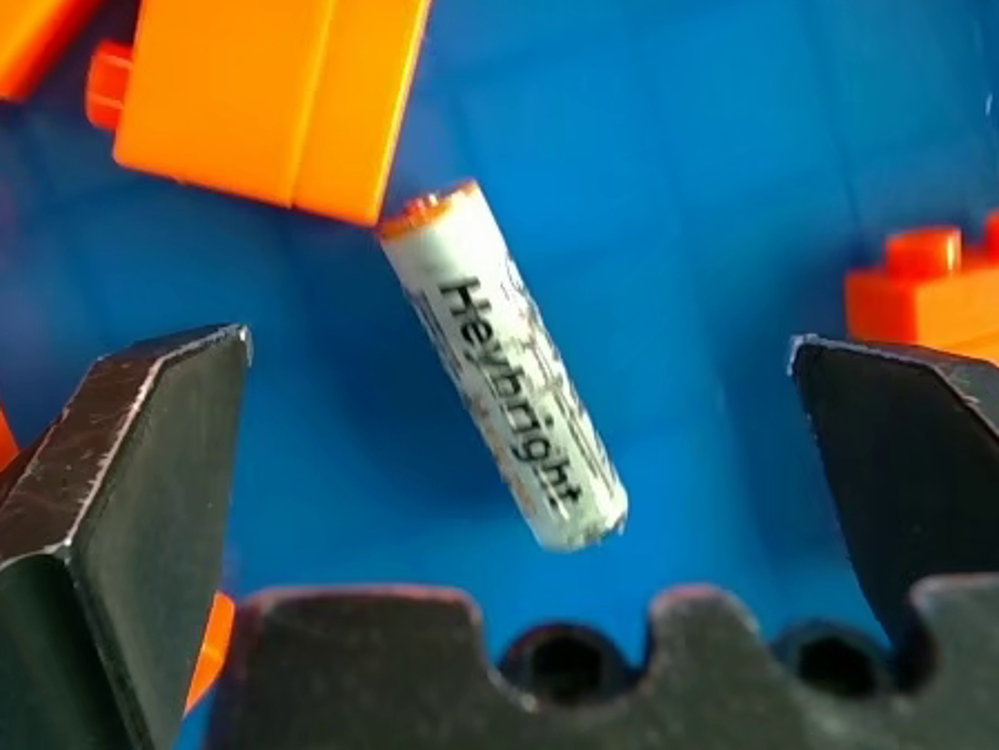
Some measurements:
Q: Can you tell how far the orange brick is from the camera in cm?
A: Close to 9.7 centimetres.
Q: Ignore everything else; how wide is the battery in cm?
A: Around 1.4 centimetres across.
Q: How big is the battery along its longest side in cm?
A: I'd say 5.1 centimetres.
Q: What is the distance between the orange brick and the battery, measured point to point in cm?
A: Around 4.6 centimetres.
